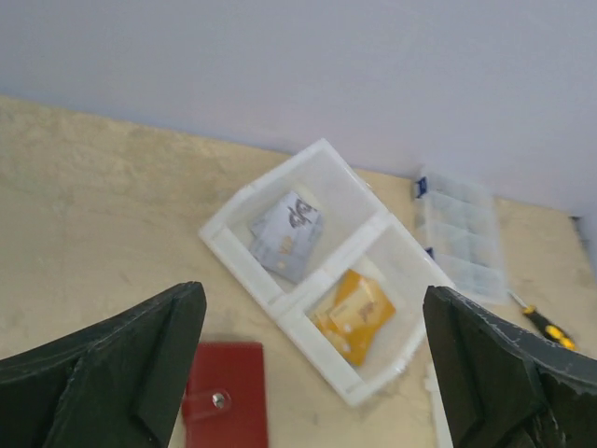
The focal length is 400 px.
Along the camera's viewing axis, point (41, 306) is 37.1 cm out.
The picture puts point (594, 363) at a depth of 7.5 cm.
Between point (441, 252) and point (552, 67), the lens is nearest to point (552, 67).
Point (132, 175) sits 45.8 cm from the camera.
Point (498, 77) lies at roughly 44.6 cm from the camera.
